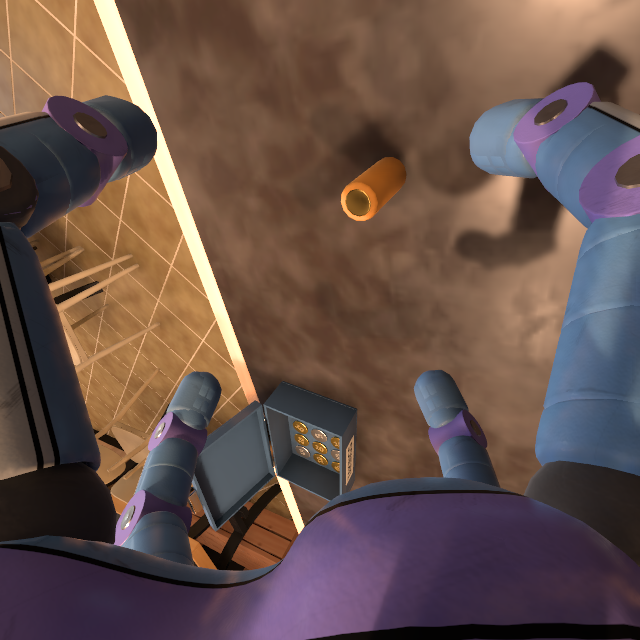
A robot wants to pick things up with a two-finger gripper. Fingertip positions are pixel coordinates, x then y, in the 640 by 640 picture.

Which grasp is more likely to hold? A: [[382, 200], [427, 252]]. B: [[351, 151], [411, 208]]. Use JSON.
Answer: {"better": "B", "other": "finger_hits_object"}

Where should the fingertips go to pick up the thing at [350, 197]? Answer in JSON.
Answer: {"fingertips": [[354, 157], [398, 213]]}

